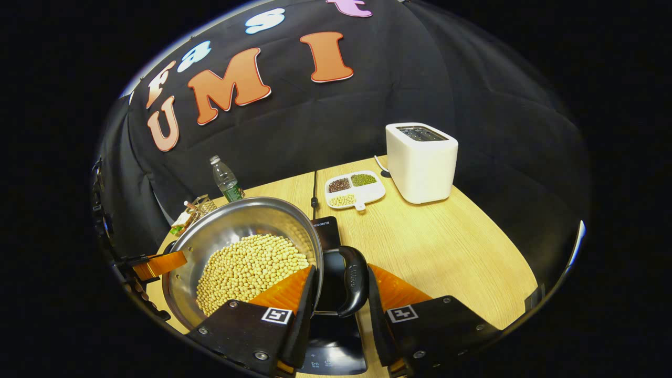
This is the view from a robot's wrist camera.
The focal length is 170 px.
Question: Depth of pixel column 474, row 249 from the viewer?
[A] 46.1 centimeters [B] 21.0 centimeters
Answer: B

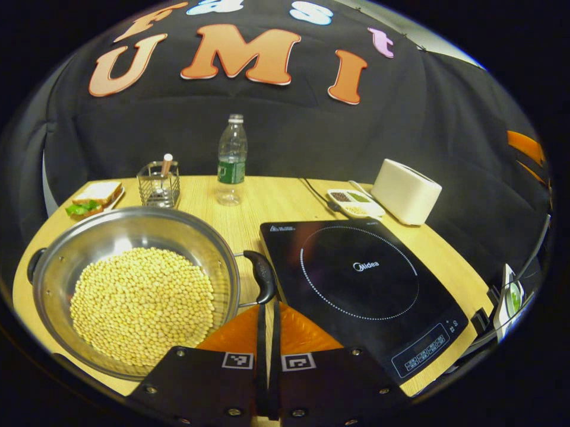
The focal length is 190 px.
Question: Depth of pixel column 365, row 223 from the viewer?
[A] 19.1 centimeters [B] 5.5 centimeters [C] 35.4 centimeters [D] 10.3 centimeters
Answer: C

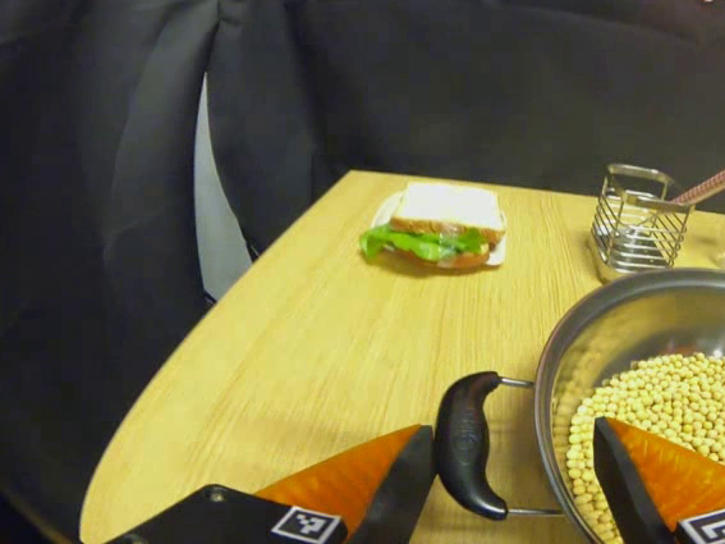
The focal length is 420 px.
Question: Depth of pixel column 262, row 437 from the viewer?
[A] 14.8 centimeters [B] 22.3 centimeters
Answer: B

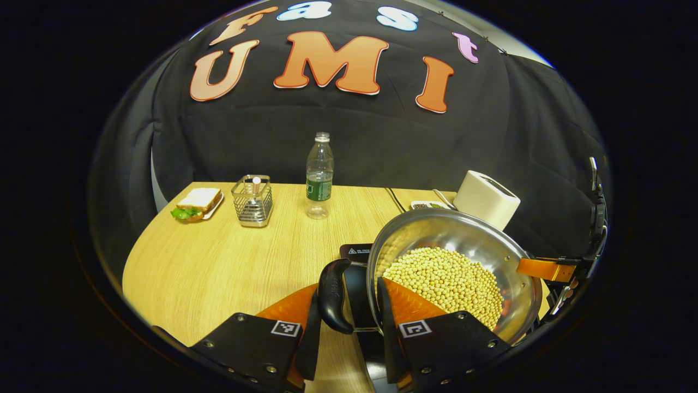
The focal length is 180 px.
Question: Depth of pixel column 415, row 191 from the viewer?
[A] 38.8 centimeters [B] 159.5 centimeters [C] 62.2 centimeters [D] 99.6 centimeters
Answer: C

